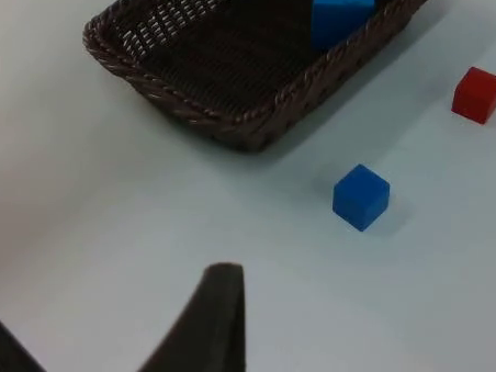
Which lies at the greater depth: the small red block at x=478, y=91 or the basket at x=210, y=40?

the basket

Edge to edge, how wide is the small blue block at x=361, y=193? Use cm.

3.8 centimeters

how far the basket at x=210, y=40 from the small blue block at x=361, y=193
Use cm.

22.2 centimeters

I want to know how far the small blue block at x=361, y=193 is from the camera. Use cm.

46.3 centimeters

